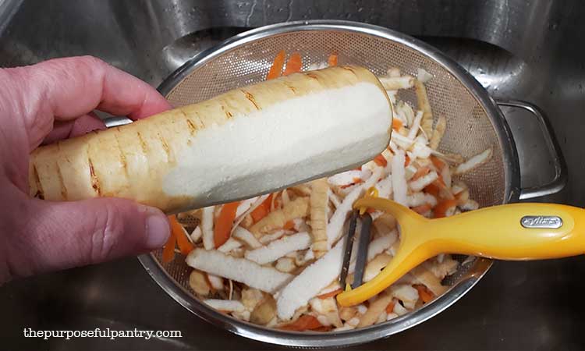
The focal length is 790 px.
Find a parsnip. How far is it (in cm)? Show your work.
Location: (225, 144)
Endpoints: (29, 182), (391, 110)
Size in pixels = sqrt((391 - 29)**2 + (182 - 110)**2) = 369 px
True size ~ 17.0 cm
Distance from the camera = focal length * true size / size in pixels = 790 * 17.0 / 369 = 36.4 cm
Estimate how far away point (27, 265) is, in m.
0.323
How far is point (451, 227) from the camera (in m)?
0.414
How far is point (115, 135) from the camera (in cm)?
36.1
